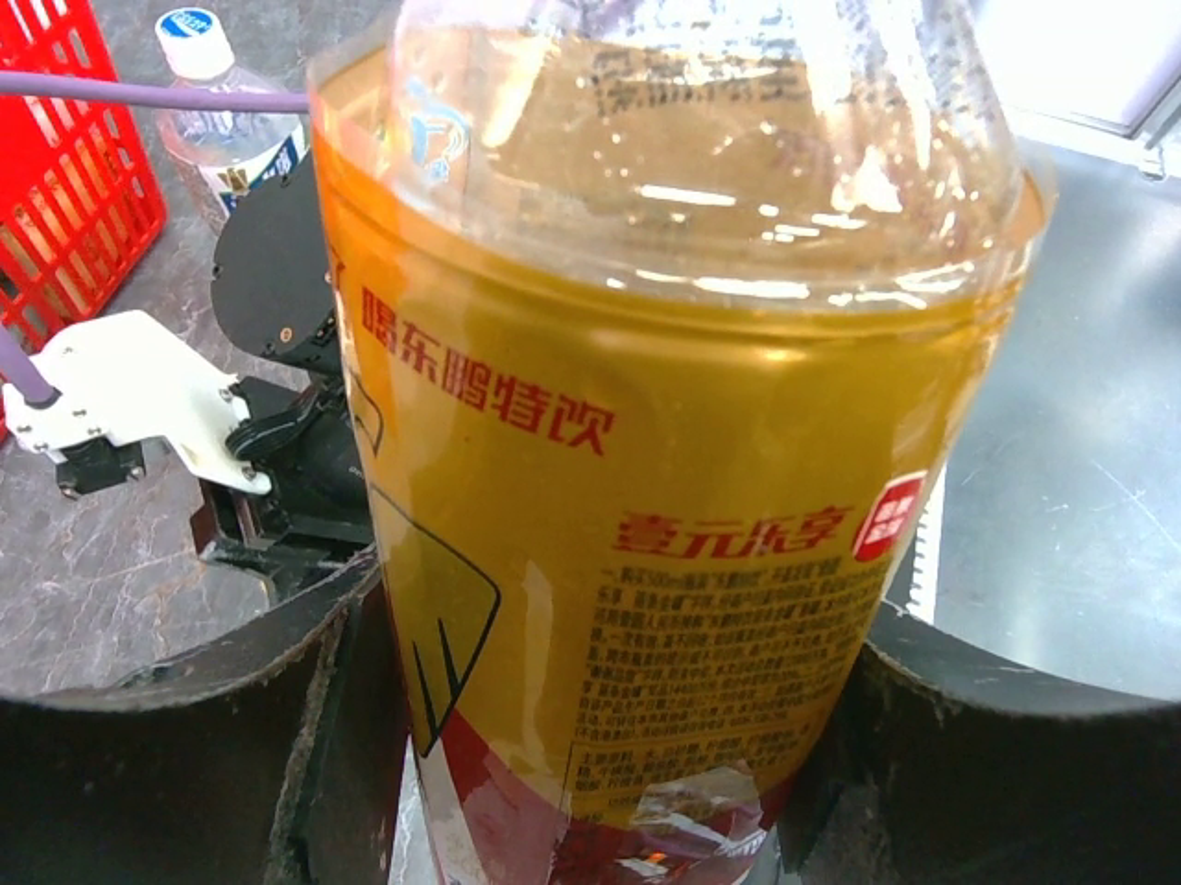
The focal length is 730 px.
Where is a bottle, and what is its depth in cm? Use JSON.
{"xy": [678, 262], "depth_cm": 5.1}
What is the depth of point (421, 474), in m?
0.065
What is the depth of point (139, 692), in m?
0.066
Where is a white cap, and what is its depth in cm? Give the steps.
Position in the image: (190, 35)
Edge pixels: (167, 55), (225, 31)
Apparent span = √((225 − 167)² + (55 − 31)²) = 63 px
True span ≈ 3.0 cm
Distance = focal length × true span / apparent span = 730 × 3.0 / 63 = 34.8 cm
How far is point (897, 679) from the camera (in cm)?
7.2
